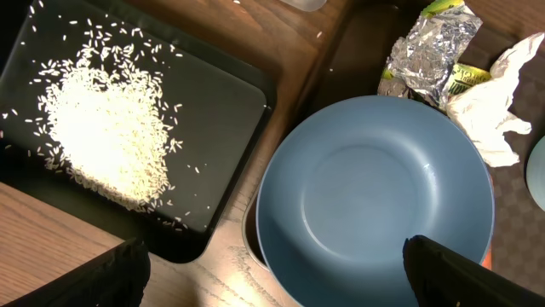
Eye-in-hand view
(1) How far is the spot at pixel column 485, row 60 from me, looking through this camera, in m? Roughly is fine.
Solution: 0.27
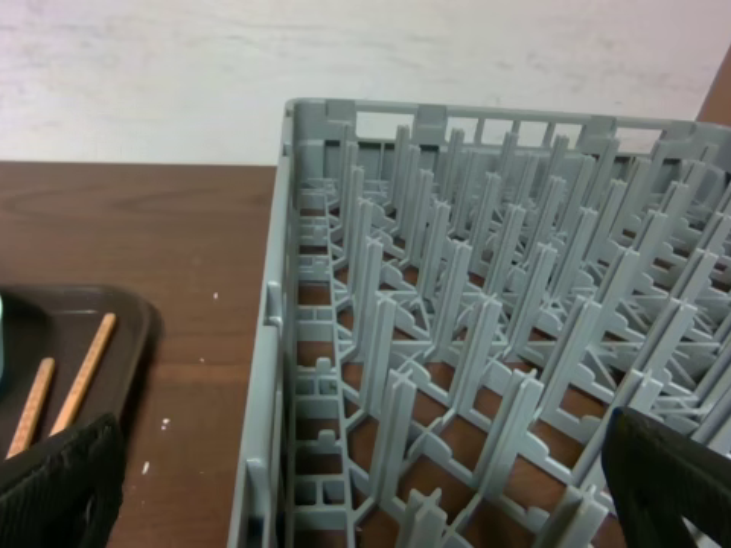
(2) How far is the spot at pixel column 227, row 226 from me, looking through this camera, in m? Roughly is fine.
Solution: 0.47
